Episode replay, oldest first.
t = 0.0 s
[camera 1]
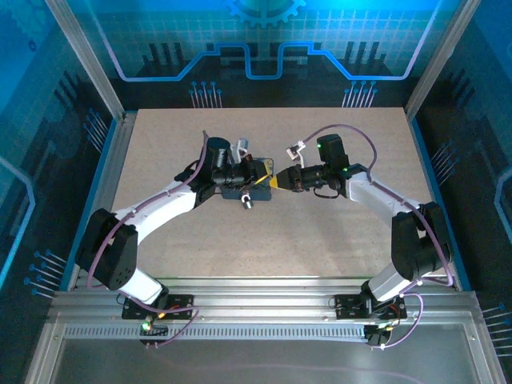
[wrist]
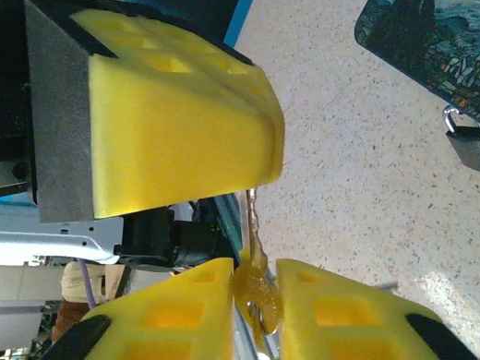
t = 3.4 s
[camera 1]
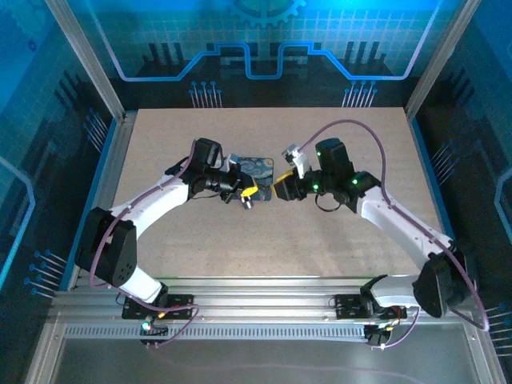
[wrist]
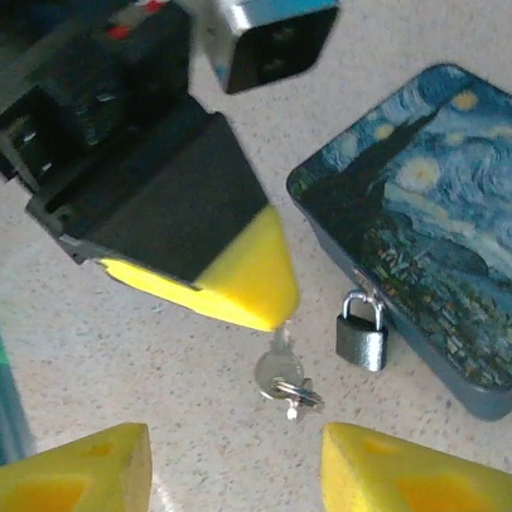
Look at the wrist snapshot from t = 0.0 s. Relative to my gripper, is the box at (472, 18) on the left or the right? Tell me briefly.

Right, that's it.

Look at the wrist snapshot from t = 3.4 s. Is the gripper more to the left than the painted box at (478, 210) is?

yes

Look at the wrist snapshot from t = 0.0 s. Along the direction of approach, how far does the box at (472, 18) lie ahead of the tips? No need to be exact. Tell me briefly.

Looks like 12 cm.

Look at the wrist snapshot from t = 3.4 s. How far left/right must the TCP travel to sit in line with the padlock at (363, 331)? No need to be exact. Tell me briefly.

That's 8 cm to the right.

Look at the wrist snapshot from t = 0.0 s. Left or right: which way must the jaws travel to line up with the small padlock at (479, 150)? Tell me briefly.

Right, I think.

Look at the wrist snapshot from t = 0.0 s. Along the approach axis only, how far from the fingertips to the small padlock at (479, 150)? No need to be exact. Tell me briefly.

Approx. 12 cm.

